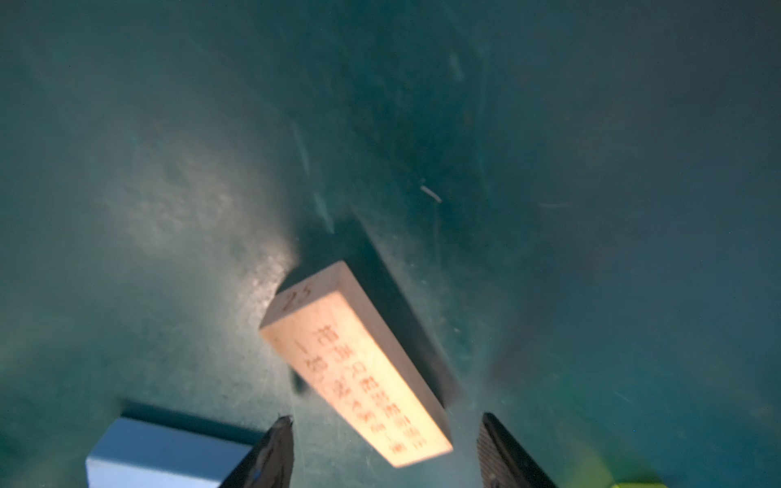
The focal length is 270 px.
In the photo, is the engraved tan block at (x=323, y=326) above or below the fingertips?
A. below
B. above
B.
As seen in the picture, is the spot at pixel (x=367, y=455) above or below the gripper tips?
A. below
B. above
A.
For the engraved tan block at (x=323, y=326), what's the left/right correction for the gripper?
Left by 17 mm.
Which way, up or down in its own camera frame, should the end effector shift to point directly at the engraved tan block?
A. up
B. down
A.
